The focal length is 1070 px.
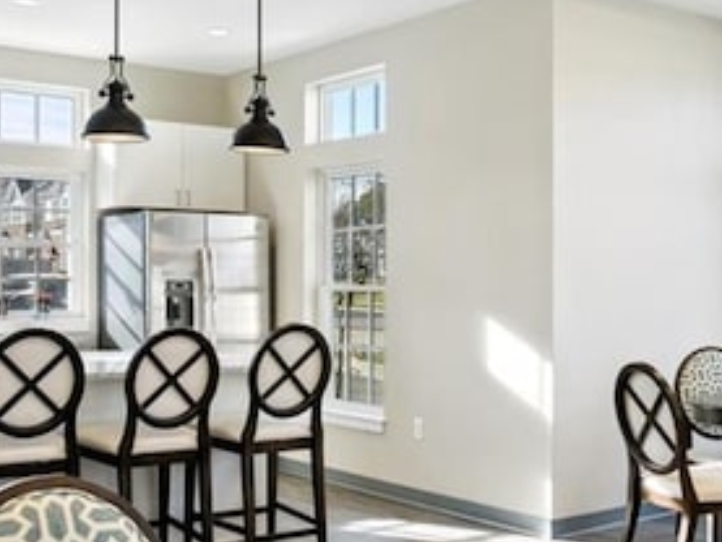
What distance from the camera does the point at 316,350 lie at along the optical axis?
498 centimetres

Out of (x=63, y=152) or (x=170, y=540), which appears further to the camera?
(x=63, y=152)

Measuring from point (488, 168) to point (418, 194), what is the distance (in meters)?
0.60

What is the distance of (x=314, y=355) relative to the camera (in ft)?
16.3

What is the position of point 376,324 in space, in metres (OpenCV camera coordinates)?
(0.10, 0.34, 6.84)

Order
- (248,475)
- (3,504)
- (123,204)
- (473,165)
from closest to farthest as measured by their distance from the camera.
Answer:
1. (3,504)
2. (248,475)
3. (473,165)
4. (123,204)

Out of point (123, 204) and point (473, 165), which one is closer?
point (473, 165)

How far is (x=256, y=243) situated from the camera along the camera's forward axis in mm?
7491

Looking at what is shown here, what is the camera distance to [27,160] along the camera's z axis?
736cm

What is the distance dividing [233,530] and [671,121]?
334 cm

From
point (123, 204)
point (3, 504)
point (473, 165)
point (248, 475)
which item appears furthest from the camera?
point (123, 204)

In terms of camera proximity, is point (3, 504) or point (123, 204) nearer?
point (3, 504)

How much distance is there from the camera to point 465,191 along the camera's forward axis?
19.8 ft

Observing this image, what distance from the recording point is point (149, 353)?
4568 mm

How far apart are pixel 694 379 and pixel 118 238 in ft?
12.7

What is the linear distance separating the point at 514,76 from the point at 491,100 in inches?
8.0

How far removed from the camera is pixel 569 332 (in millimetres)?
5586

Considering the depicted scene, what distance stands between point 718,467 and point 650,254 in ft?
5.10

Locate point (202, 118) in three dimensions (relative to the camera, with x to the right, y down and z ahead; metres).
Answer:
(-1.20, -1.15, 8.15)

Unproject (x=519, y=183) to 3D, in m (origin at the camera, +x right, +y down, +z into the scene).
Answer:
(0.84, -0.46, 5.69)

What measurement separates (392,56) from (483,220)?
131cm

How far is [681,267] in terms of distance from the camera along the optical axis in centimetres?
617

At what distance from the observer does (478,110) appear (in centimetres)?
595
